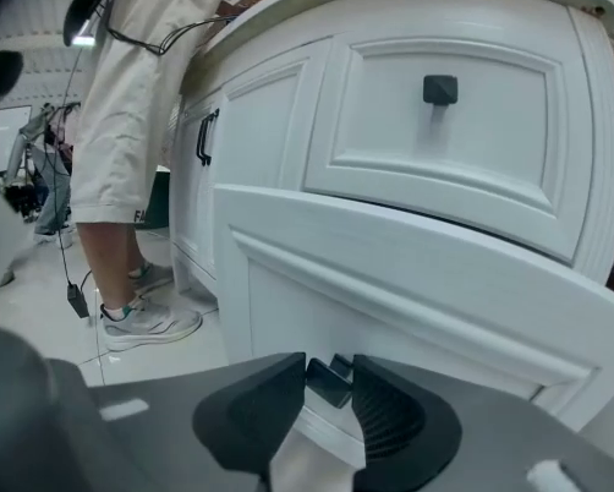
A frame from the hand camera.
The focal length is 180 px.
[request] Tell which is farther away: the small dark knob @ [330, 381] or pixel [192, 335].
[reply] Pixel [192, 335]
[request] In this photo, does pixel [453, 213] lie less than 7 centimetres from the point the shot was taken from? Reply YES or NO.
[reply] NO
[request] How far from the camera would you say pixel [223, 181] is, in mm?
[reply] About 344 millimetres
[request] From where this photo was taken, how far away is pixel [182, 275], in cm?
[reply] About 64 centimetres
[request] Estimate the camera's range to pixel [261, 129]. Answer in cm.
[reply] About 26 centimetres
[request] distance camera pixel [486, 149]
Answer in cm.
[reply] About 10 centimetres
